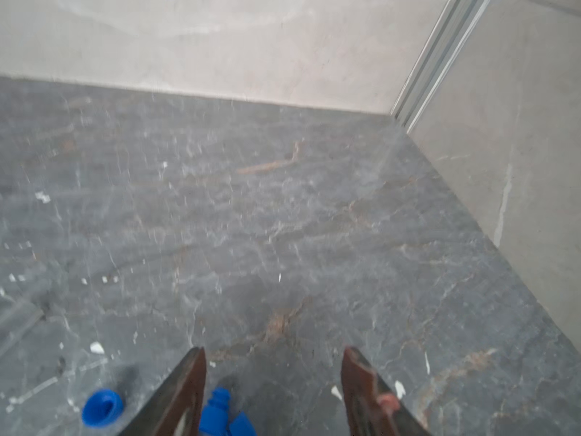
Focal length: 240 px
Relative to the end effector, the blue stopper at pixel <102, 411> falls on the left.
In the camera picture, the vertical way to aim at the blue stopper at pixel <102, 411> is down.
